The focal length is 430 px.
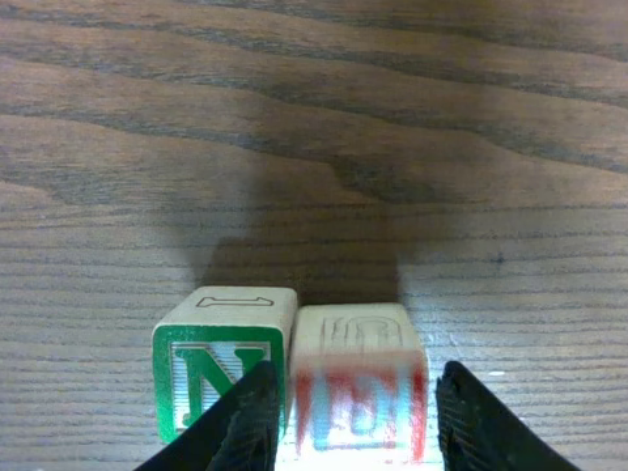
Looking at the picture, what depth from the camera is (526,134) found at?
0.114m

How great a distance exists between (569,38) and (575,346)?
0.089 metres

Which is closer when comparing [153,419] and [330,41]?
[330,41]

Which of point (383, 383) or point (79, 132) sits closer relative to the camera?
point (383, 383)

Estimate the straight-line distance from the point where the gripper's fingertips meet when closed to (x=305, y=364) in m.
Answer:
0.011

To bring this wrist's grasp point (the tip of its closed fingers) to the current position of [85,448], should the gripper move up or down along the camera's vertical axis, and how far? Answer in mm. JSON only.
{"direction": "down", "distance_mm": 32}

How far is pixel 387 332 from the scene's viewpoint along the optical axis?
0.334ft

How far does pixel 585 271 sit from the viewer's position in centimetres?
11.9

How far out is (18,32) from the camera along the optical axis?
119 mm

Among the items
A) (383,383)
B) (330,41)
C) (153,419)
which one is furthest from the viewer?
(153,419)

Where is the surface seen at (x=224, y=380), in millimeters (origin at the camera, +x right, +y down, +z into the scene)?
(-20, 32, 98)

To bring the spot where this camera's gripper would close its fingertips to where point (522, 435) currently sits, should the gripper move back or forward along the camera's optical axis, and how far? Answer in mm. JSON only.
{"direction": "back", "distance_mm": 35}

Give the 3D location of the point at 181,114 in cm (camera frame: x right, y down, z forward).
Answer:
(-3.6, -3.3, 11.9)

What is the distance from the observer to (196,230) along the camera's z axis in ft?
0.408

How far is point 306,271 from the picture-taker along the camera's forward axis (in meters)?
0.124

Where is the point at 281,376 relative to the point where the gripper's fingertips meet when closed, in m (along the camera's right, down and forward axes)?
(-0.015, -0.002, 0.001)

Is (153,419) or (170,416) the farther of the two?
(153,419)

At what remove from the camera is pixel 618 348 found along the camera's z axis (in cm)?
12.2

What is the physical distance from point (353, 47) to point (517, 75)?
46 mm

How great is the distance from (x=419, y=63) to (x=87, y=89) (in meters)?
0.090

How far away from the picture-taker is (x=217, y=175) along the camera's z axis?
12.1 centimetres

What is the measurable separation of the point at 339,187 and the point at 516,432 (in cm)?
7.7

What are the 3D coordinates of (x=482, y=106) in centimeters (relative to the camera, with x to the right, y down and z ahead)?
(4.7, -3.6, 11.4)

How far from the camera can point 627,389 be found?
0.124 m

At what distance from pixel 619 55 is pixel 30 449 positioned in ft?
0.684

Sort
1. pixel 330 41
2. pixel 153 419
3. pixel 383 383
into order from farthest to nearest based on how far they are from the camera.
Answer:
1. pixel 153 419
2. pixel 330 41
3. pixel 383 383

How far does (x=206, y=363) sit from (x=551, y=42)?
12.1 cm
